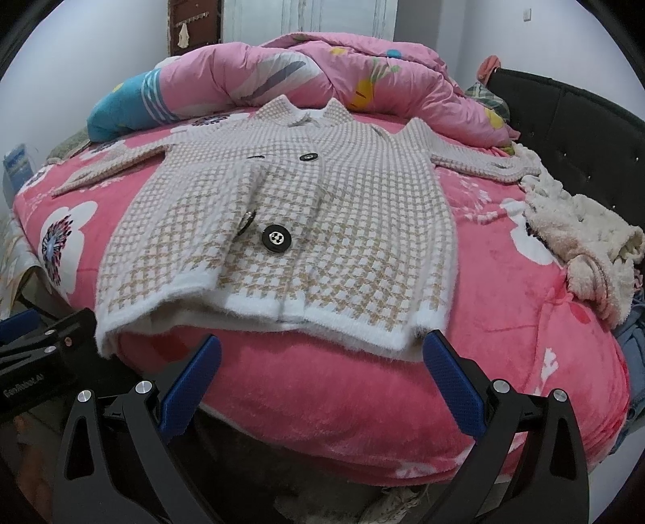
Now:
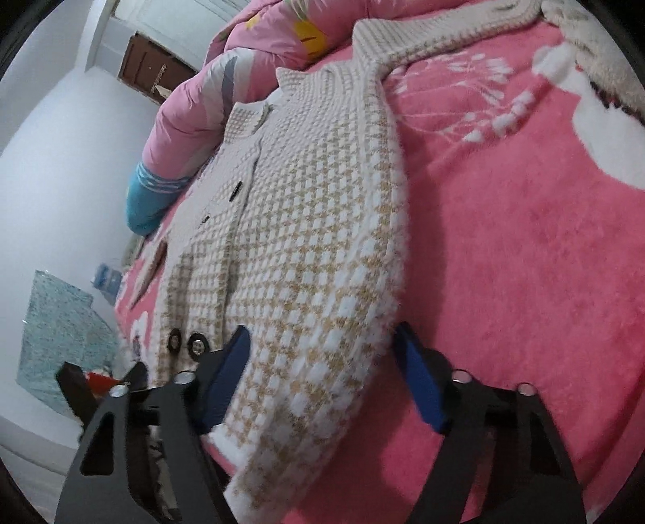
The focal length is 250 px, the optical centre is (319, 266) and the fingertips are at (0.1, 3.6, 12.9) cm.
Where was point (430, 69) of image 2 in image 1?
[451, 176]
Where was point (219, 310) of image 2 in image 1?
[310, 220]
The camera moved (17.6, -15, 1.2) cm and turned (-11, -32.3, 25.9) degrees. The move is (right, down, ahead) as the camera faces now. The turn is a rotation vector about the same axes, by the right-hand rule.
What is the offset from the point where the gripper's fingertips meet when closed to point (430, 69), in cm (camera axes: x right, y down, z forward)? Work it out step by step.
Same point in image 1: (451, 176)
Lens distortion: significant, but it mostly cancels in the depth
Without the rotation = (451, 176) rotated by (11, 32.3, -25.9) degrees = (657, -121)
Shift in x = 657 - 430 = 227 px
Pixels from centre = 657 - 319 = 338 px
Depth = (focal length * move right - pixels from centre * move ahead) / shift = (250 * 17.6 - 338 * 1.2) / 227 = (4400 - 405.6) / 227 = 3994.4 / 227 = 17.6 cm
Right of the camera ≈ 11.4 cm
Down from the camera ≈ -20.2 cm
From the fingertips = (right, down, depth) - fingertips = (11.4, -20.2, 17.6) - (0.1, 3.6, 12.9) = (11.3, -23.8, 4.7) cm
Between the fingers? no
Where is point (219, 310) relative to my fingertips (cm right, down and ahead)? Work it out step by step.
Same point in image 1: (310, 220)
Lens distortion: small
Without the rotation = (310, 220) rotated by (11, 32.3, -25.9) degrees = (426, 133)
Shift in x = 426 - 219 = 207 px
Pixels from centre = 426 - 319 = 107 px
Depth = (focal length * move right - pixels from centre * move ahead) / shift = (250 * 17.6 - 107 * 1.2) / 207 = (4400 - 128.4) / 207 = 4271.6 / 207 = 20.6 cm
Right of the camera ≈ -8.9 cm
Down from the camera ≈ 3.9 cm
From the fingertips = (right, down, depth) - fingertips = (-8.9, 3.9, 20.6) - (0.1, 3.6, 12.9) = (-9.0, 0.3, 7.7) cm
Between the fingers? no
